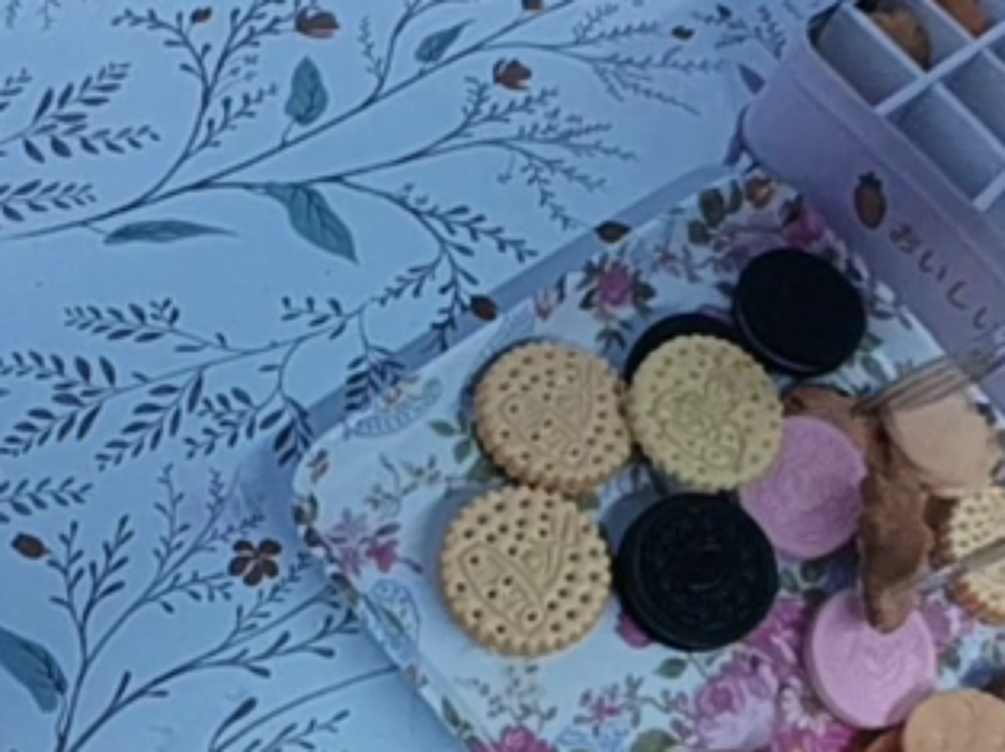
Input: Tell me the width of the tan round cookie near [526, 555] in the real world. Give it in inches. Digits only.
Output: 1.8
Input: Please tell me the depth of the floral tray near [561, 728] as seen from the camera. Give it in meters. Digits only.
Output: 0.291
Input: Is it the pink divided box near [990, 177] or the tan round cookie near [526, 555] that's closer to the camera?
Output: tan round cookie
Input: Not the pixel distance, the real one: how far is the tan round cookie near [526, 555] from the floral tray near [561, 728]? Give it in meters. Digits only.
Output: 0.048
